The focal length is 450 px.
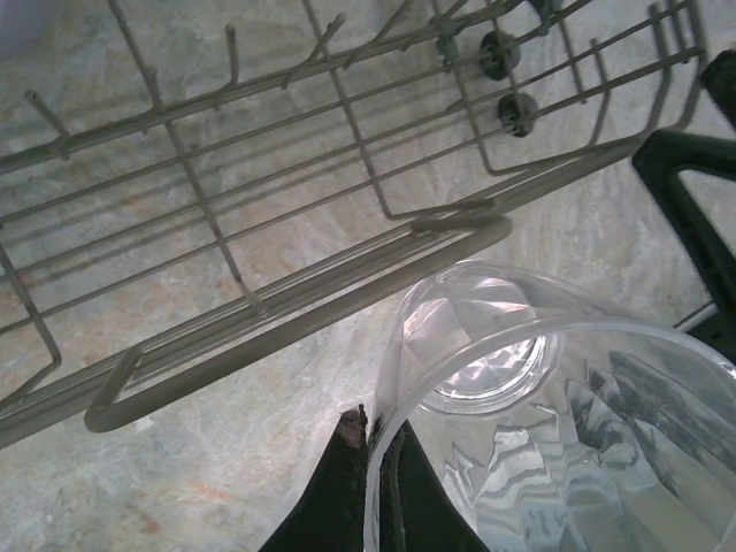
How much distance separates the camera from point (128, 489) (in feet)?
0.98

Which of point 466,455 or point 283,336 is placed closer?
point 283,336

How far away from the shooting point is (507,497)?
13.7 cm

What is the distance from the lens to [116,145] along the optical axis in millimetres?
283

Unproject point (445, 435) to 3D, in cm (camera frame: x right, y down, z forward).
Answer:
(2.6, 5.2, 14.8)

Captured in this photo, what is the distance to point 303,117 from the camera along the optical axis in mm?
320

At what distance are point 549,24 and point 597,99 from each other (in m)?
0.13

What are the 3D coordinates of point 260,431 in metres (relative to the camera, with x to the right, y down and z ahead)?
(-0.077, 0.111, 0.324)

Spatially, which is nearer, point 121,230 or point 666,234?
point 121,230

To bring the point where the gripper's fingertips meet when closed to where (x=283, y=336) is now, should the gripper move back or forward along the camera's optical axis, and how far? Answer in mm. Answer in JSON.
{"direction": "forward", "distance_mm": 22}

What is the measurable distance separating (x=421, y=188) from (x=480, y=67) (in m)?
0.11

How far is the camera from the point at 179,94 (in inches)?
11.58

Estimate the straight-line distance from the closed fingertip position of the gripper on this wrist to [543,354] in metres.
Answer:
0.08

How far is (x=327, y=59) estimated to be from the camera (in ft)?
1.05

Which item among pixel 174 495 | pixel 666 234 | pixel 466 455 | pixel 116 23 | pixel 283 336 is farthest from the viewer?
pixel 666 234

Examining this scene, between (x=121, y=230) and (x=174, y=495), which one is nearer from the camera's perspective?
(x=121, y=230)

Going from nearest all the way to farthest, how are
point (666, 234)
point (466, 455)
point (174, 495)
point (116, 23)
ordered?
point (466, 455)
point (116, 23)
point (174, 495)
point (666, 234)

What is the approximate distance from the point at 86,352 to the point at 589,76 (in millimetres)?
457

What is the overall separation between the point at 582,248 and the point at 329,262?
236 mm

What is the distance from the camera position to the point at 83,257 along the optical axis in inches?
11.10

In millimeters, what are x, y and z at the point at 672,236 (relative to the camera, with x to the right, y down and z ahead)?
(303, -42, 443)

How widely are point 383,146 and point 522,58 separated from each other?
0.15 m

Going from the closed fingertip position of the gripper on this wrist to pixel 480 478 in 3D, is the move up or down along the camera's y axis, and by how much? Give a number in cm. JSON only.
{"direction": "down", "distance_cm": 3.1}

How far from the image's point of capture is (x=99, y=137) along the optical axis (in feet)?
0.91

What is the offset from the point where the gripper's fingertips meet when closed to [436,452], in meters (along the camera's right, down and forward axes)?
(0.021, 0.023, 0.048)

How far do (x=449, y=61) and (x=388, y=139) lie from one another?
0.226 feet

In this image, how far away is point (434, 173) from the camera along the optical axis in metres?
0.36
